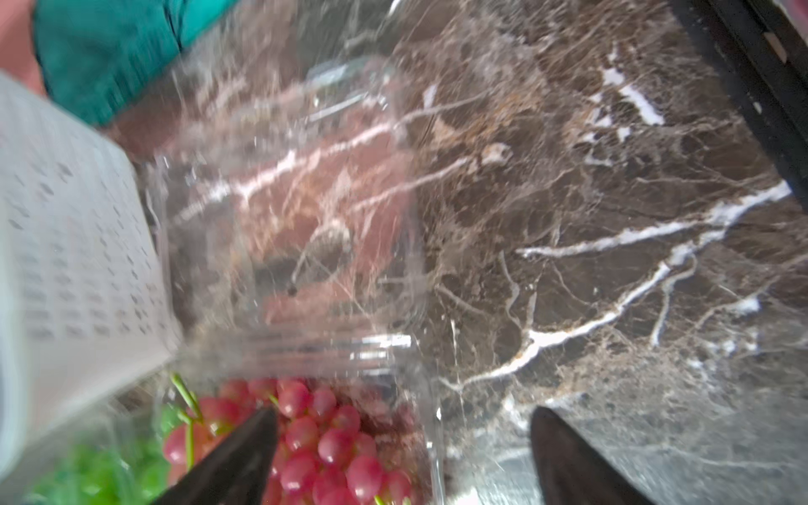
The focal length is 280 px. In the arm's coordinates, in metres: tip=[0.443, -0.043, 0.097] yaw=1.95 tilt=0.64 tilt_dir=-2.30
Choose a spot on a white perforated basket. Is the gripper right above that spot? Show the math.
White perforated basket: pixel (88, 333)
Where the gripper would land: (444, 363)
Gap right in the image ≈ -0.202 m
Gap up in the image ≈ 0.016 m
Image right, in the arm's axes = (cos(yaw), sin(yaw)) = (cos(1.95), sin(1.95)) = (-0.370, 0.929)
Image up, in the arm's axes = (-sin(yaw), cos(yaw)) = (-0.929, -0.370)
Move = gap right × image right + gap up × image up = -0.202 × (-0.370, 0.929) + 0.016 × (-0.929, -0.370) = (0.060, -0.194) m
Target = tip + move = (0.443, -0.043) + (0.060, -0.194) = (0.503, -0.237) m
Length of the move = √(0.060² + (-0.194)²) = 0.203 m
Lined up (within 0.02 m)? 0.203 ≥ 0.02, so no
